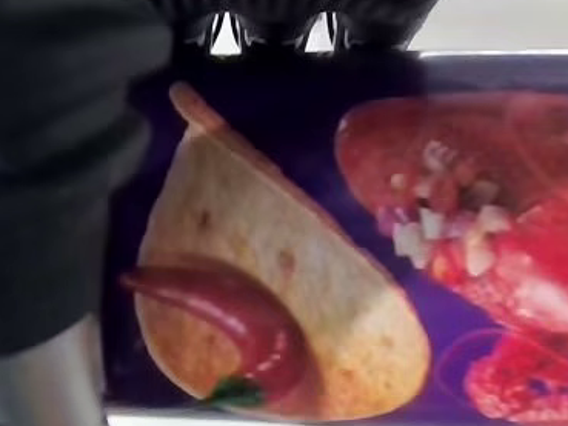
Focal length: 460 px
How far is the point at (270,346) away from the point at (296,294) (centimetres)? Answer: Approx. 1.0 centimetres
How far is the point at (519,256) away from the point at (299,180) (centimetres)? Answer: Approx. 3.7 centimetres
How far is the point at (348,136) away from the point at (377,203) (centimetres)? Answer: Approx. 1.2 centimetres
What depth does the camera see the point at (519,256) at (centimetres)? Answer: Approx. 8.4 centimetres
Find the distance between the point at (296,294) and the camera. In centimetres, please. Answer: Approx. 8.2 centimetres
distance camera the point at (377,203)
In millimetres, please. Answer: Approx. 82 millimetres
